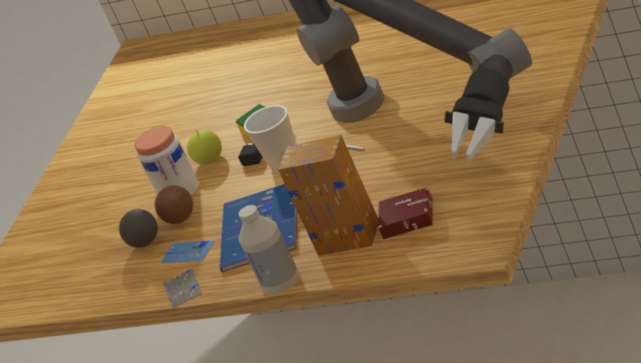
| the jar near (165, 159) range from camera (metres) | 4.18 |
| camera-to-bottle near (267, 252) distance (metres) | 3.84 |
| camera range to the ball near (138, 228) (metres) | 4.12 |
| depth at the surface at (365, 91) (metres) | 4.24 |
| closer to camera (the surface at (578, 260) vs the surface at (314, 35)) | surface at (314, 35) |
